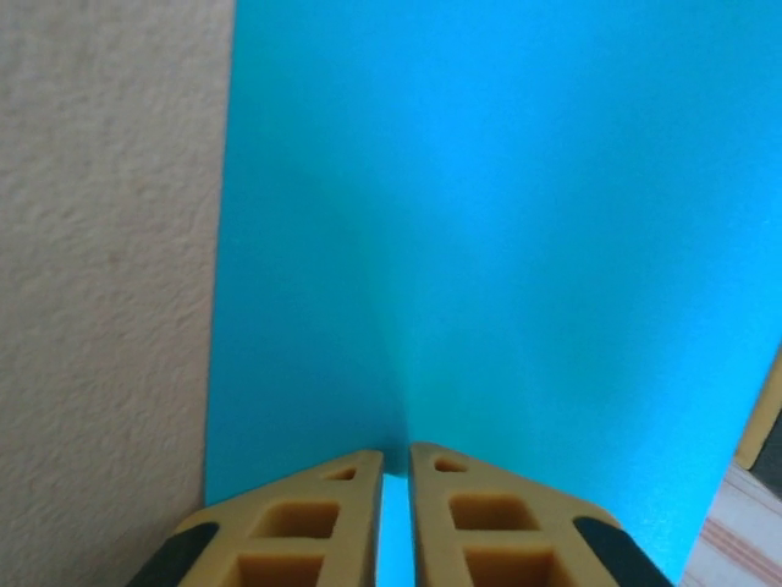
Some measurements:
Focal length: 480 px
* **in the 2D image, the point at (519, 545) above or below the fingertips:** below
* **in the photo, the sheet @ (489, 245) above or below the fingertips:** above
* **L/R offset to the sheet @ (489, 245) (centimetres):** 1.6 right
